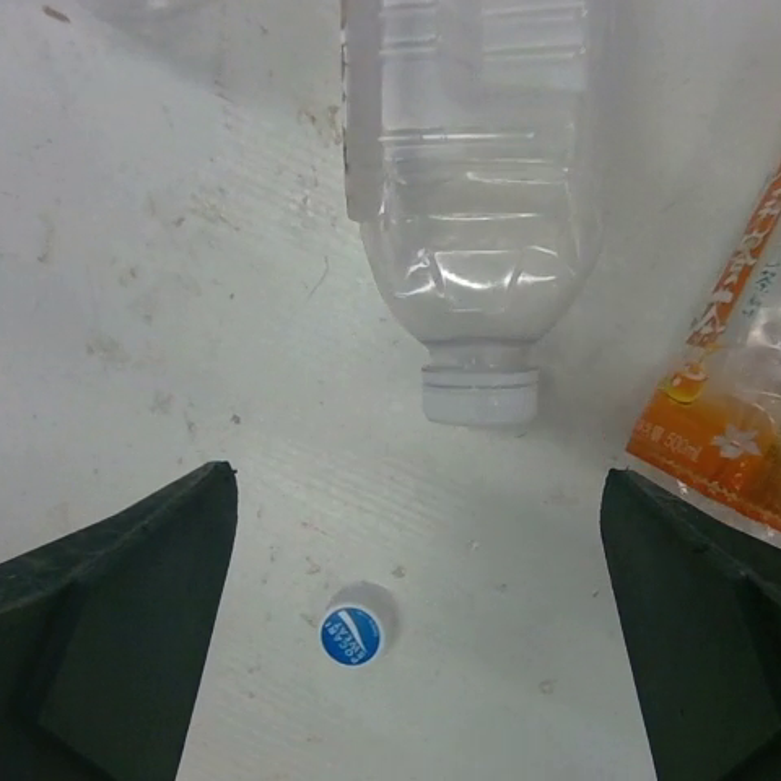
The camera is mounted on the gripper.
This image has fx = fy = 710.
In which direction and by how much should the end effector translate sideways to align with the blue label? In millimetres, please. No need to be exact. Use signs: + is right.
-29
Forward gap along the tool axis between gripper tips and the blue label? In millimetres, please. No need to be exact.
25
